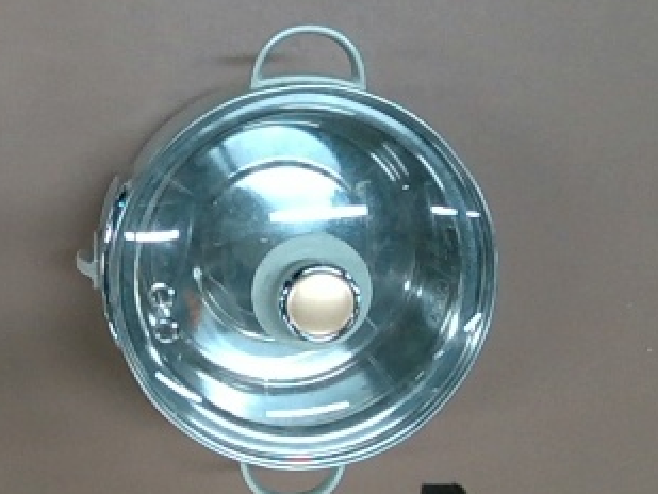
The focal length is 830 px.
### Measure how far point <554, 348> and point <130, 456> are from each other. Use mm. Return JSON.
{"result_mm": 349}

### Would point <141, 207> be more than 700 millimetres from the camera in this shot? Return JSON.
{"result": false}

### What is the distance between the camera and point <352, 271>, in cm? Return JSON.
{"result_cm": 47.1}

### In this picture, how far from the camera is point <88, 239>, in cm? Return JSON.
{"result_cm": 60.6}

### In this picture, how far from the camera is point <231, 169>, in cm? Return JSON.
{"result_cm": 58.7}

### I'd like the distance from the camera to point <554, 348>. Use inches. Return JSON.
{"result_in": 27.3}

